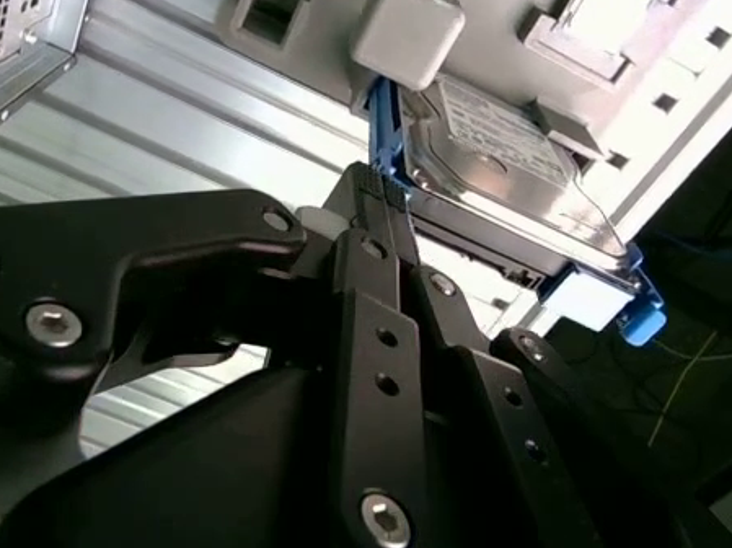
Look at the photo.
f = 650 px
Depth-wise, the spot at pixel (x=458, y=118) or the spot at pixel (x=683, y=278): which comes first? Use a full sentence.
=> Depth-wise, of the spot at pixel (x=458, y=118) and the spot at pixel (x=683, y=278), the nearer is the spot at pixel (x=458, y=118).
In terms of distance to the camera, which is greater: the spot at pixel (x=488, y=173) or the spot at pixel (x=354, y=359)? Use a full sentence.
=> From the camera's viewpoint, the farther of the spot at pixel (x=488, y=173) and the spot at pixel (x=354, y=359) is the spot at pixel (x=488, y=173).
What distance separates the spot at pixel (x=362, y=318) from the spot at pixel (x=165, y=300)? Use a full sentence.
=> As the crow flies, the spot at pixel (x=362, y=318) to the spot at pixel (x=165, y=300) is 3.0 centimetres.
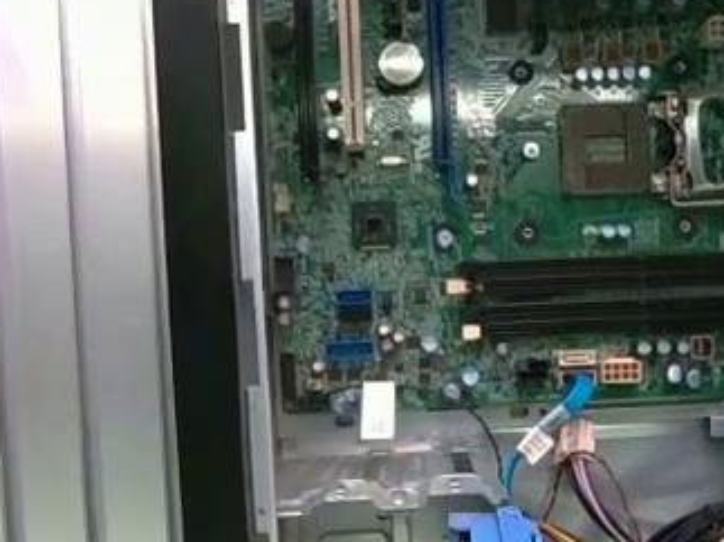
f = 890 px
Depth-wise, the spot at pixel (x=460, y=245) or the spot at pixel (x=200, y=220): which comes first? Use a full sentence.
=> Depth-wise, of the spot at pixel (x=460, y=245) and the spot at pixel (x=200, y=220), the nearer is the spot at pixel (x=200, y=220).
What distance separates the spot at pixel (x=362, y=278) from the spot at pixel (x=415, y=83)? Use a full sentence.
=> As the crow flies, the spot at pixel (x=362, y=278) to the spot at pixel (x=415, y=83) is 9.4 centimetres.
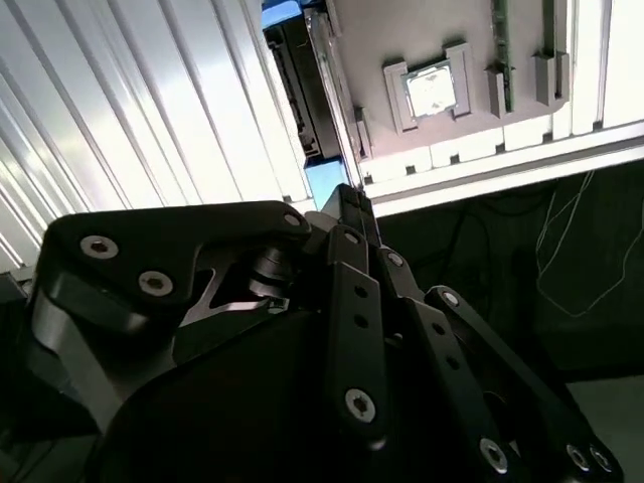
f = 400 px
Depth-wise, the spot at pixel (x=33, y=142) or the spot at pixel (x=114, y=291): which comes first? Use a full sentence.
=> Depth-wise, of the spot at pixel (x=33, y=142) and the spot at pixel (x=114, y=291), the nearer is the spot at pixel (x=114, y=291).
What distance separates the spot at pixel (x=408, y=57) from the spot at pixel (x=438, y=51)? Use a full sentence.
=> As the crow flies, the spot at pixel (x=408, y=57) to the spot at pixel (x=438, y=51) is 2.3 centimetres.
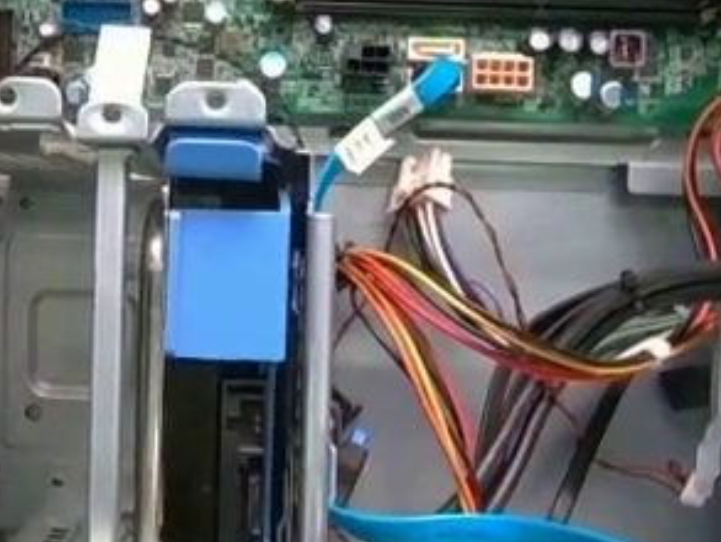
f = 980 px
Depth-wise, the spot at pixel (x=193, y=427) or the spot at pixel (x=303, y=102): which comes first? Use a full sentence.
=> Depth-wise, of the spot at pixel (x=193, y=427) and the spot at pixel (x=303, y=102), the nearer is the spot at pixel (x=193, y=427).
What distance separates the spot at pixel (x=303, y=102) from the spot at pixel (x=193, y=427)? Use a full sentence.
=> As the crow flies, the spot at pixel (x=303, y=102) to the spot at pixel (x=193, y=427) is 16.0 centimetres.
